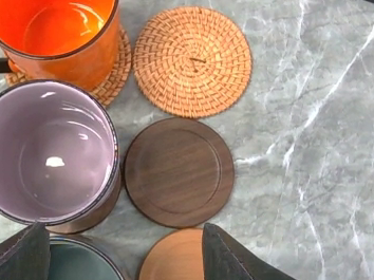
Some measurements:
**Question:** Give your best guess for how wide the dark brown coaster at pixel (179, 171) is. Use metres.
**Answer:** I'd put it at 0.090 m.

